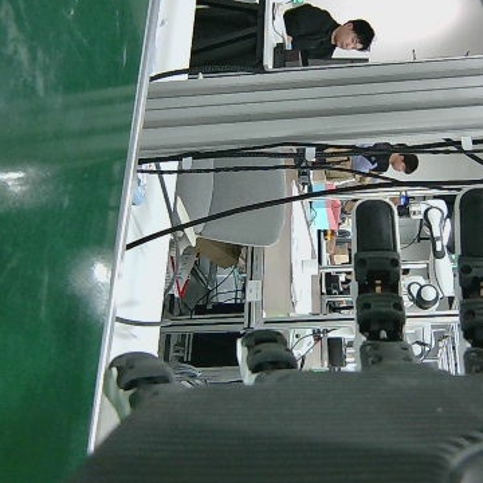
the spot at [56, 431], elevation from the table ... 0.0 inches
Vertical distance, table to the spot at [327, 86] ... 4.2 inches
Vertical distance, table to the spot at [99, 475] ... 3.6 inches
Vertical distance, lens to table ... 4.8 inches
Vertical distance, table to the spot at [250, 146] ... 1.7 inches
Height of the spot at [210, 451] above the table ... 4.1 inches
